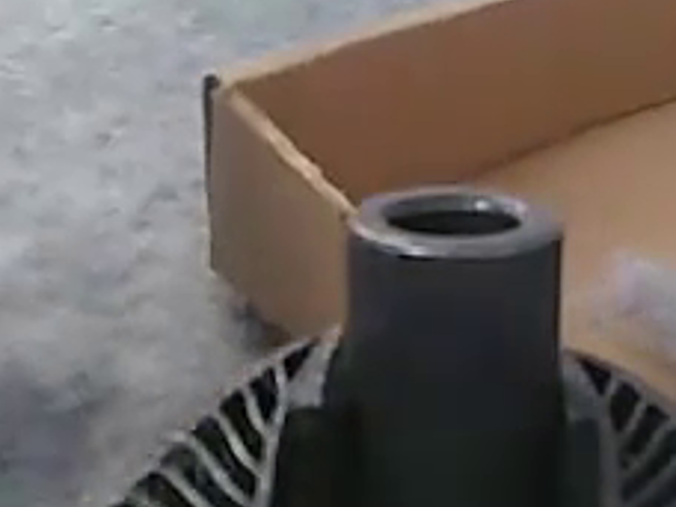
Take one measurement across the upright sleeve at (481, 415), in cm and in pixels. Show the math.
Physical size ≈ 1.8 cm
Edge pixels: (345, 415), (561, 415)
Apparent size = 561 - 345 = 216 px
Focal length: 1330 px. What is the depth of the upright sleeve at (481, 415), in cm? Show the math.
Depth = focal length * physical size / apparent size = 1330 * 1.8 / 216 = 11.1 cm
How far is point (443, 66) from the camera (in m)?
0.263
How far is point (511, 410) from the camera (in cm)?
11.1
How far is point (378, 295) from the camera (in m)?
0.110
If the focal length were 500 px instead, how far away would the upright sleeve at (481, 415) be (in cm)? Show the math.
Depth = focal length * physical size / apparent size = 500 * 1.8 / 216 = 4.2 cm
